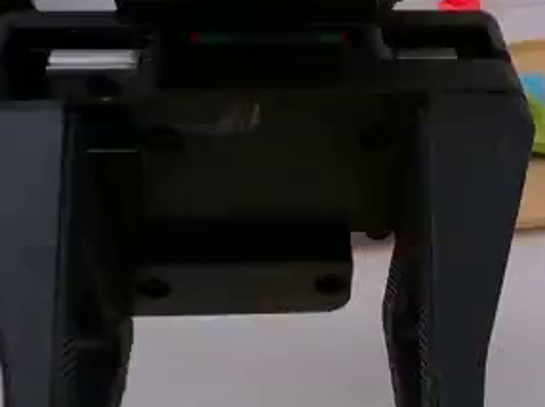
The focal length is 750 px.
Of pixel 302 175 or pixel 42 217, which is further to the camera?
pixel 302 175

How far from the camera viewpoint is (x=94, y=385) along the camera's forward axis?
0.462 feet

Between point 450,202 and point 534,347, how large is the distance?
0.327 meters

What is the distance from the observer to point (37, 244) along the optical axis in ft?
0.390

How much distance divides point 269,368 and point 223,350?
0.034 meters

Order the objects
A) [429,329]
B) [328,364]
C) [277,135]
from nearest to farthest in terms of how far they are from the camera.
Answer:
[429,329], [277,135], [328,364]

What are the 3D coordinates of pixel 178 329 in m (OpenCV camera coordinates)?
(-0.060, 0.081, 0.484)

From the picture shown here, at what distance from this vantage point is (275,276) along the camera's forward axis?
0.534 feet

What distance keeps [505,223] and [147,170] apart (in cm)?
6.7

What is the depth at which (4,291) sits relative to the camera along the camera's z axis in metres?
0.116

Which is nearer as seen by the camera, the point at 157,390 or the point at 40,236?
the point at 40,236

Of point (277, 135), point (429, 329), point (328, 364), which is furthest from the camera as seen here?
point (328, 364)

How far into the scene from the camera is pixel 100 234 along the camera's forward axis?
0.473 feet

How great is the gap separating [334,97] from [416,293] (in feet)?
0.122

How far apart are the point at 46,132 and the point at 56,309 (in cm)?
3.0

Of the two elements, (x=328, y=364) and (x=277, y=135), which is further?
(x=328, y=364)

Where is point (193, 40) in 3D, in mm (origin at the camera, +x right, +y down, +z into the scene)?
(-15, -31, 141)

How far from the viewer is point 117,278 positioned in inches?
6.21

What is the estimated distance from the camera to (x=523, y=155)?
125 mm

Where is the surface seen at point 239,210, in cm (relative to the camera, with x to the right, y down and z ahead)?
(-0.7, 0.1, 15.4)

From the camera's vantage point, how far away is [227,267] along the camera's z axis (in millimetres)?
161

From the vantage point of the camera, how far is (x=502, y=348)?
1.370 feet

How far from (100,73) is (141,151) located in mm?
16
